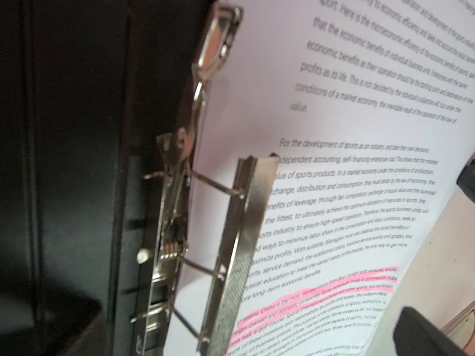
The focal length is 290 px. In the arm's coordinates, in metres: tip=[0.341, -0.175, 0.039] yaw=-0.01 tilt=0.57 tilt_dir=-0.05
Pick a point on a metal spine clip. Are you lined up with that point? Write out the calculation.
Metal spine clip: at (232, 263)
Spot straight below the gripper: (237, 324)
Gap right in the image ~ -0.002 m
Gap up in the image ~ 0.027 m
Image right, in the arm's axes = (cos(yaw), sin(yaw)) = (cos(-0.01), sin(-0.01)) = (1.000, -0.010)
Image up, in the arm's axes = (-sin(yaw), cos(yaw)) = (0.010, 1.000)
Move = gap right * image right + gap up * image up = -0.002 * (1.000, -0.010) + 0.027 * (0.010, 1.000) = (-0.002, 0.027) m
Target = tip + move = (0.341, -0.175) + (-0.002, 0.027) = (0.339, -0.148) m
Length of the move = sqrt((-0.002)**2 + 0.027**2) = 0.027 m
Lined up (within 0.02 m)? 0.027 >= 0.02, so no
